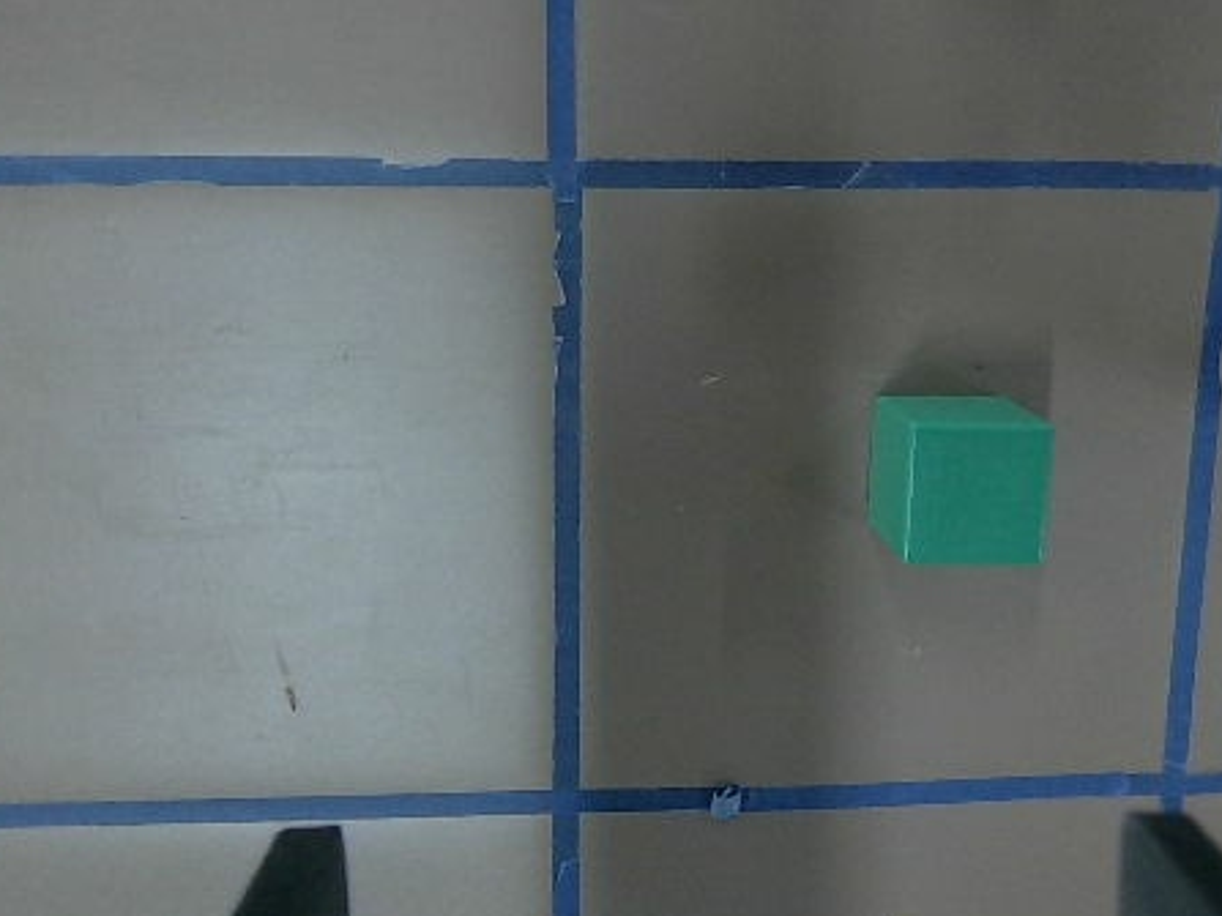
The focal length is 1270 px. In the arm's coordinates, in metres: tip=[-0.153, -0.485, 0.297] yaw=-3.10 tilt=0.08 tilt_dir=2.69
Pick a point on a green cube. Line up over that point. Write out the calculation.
Green cube: at (960, 463)
Spot straight below the gripper: (608, 428)
Offset right in the picture: about 0.113 m
Offset up in the picture: about -0.006 m
Picture right, in the arm's axes = (cos(yaw), sin(yaw)) = (cos(-3.10), sin(-3.10)) = (-0.999, -0.042)
Picture up, in the arm's axes = (-sin(yaw), cos(yaw)) = (0.042, -0.999)
Move = offset right * picture right + offset up * picture up = 0.113 * (-0.999, -0.042) + (-0.006) * (0.042, -0.999) = (-0.113, 0.001) m
Target = tip + move = (-0.153, -0.485) + (-0.113, 0.001) = (-0.266, -0.484) m
Distance to move = sqrt((-0.113)^2 + 0.001^2) = 0.113 m
Already lined up (within 0.02 m)? 0.113 >= 0.02, so no
